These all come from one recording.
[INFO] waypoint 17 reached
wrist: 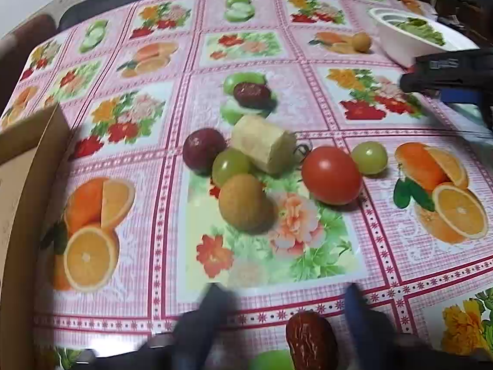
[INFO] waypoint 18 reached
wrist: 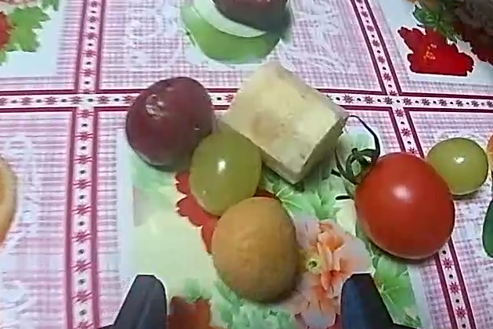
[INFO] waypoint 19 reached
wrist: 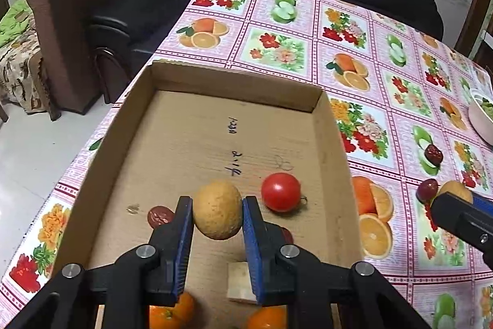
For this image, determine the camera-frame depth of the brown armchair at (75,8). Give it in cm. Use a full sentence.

From the lens, the brown armchair at (75,8) is about 96.0 centimetres away.

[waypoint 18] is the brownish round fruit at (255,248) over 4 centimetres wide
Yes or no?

No

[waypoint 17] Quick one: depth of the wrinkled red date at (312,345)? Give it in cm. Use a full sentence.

In camera coordinates, the wrinkled red date at (312,345) has a depth of 9.9 centimetres.

